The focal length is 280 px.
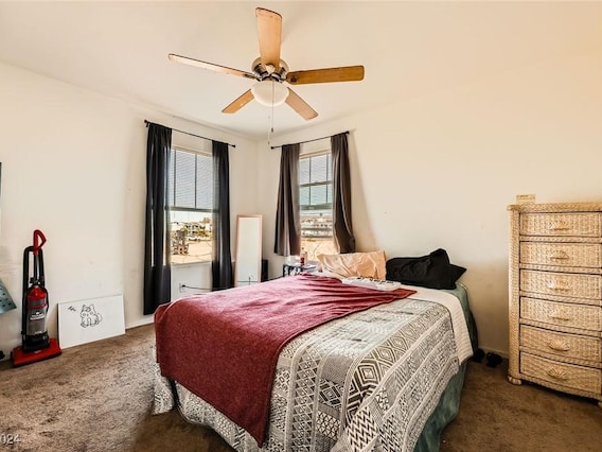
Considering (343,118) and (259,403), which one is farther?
(343,118)

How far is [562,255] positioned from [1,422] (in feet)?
12.5

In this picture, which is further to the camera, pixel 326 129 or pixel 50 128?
pixel 326 129

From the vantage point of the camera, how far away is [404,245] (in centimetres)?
320

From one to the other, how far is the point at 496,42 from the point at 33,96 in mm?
4126

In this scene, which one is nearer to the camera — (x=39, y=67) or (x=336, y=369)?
(x=336, y=369)

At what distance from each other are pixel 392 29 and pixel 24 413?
3586 mm

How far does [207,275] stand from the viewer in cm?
407

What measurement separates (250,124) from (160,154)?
4.25 feet

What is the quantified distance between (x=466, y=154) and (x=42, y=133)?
4.20 m

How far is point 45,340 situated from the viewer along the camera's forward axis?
2567 millimetres

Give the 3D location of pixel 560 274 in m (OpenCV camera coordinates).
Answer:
(1.85, 0.34, 2.00)

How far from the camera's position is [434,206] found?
9.86 ft

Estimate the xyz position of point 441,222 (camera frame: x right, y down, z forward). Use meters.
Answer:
(1.48, -0.04, 2.95)

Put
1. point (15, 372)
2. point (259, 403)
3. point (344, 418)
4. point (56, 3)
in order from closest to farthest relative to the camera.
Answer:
point (344, 418), point (259, 403), point (56, 3), point (15, 372)

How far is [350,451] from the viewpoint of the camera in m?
0.90

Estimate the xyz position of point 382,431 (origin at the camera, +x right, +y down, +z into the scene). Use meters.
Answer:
(0.28, 0.71, 0.97)

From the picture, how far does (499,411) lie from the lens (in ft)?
6.00

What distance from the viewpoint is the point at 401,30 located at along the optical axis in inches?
80.6

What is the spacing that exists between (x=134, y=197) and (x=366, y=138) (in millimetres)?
2931

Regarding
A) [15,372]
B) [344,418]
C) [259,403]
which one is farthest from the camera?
[15,372]

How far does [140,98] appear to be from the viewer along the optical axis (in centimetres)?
319

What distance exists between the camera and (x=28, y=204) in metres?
2.64
